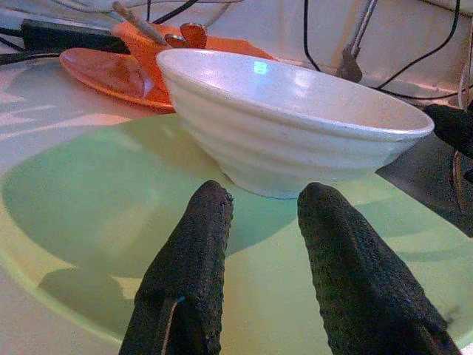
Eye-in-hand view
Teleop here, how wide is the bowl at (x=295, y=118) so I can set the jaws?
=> Close to 11.5 centimeters.
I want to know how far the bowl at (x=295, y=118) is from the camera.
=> It's 11.6 centimeters away.
